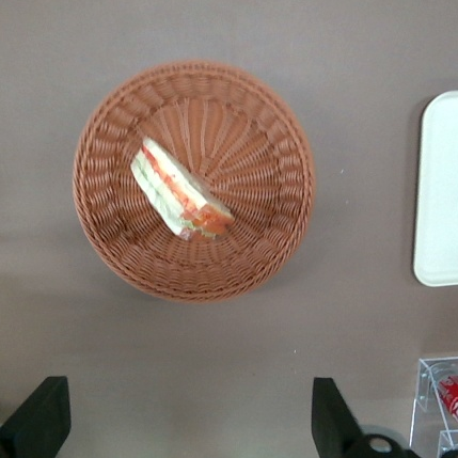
Q: What is the direct line distance between the pale triangular sandwich at (176,190) and the round reddish-brown wicker basket at (105,218)? Roughly is fine.
A: Approximately 5 inches.
Q: For this image, determine the depth of the pale triangular sandwich at (176,190). Roughly is fine.
A: The camera is 18 inches from the pale triangular sandwich at (176,190).
Q: Camera-to-round reddish-brown wicker basket at (105,218) range? Roughly is fine.
A: That's 21 inches.
Q: Tell me if the round reddish-brown wicker basket at (105,218) is wider than 7 inches.
A: yes
